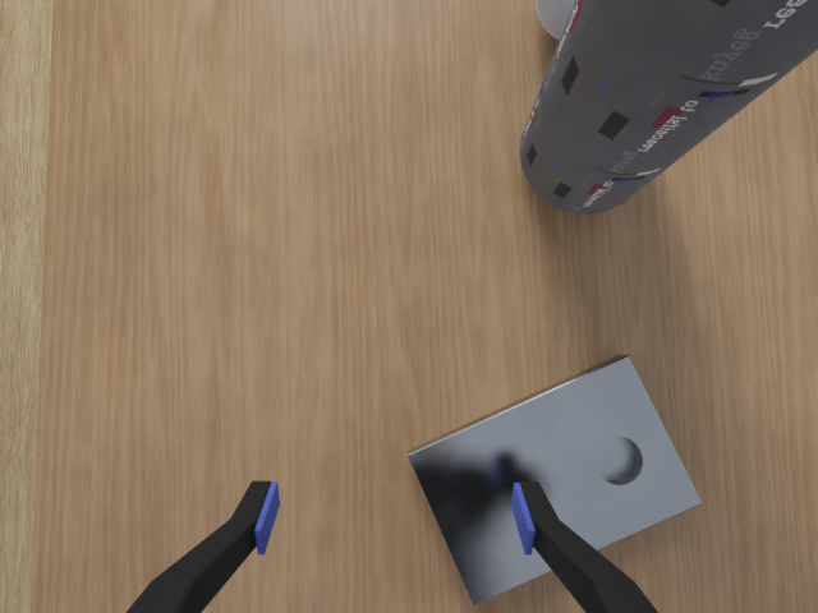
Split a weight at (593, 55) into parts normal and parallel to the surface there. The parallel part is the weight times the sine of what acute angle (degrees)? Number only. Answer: 90
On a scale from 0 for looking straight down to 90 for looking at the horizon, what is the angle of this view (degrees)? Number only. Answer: 6
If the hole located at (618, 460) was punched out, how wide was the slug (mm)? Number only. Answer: 18
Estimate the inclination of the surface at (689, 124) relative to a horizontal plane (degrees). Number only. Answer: 90
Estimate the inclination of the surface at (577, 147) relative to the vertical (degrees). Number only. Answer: 0
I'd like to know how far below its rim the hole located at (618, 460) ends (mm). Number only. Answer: 7
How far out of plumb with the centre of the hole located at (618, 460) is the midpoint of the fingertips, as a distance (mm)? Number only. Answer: 82
